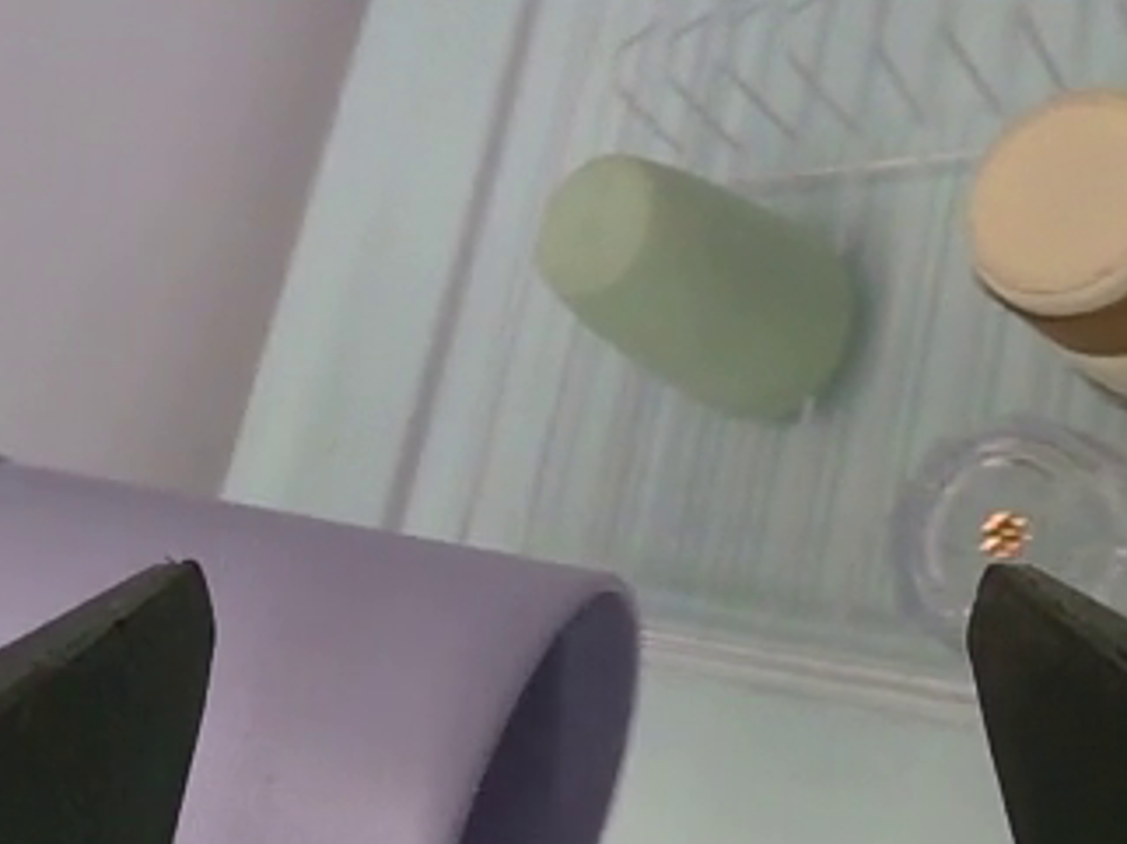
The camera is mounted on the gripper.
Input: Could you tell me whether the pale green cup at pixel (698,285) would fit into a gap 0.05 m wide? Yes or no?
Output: No
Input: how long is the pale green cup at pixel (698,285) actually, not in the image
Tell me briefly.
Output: Looks like 0.125 m.
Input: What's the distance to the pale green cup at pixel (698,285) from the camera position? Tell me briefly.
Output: Somewhere near 0.454 m.
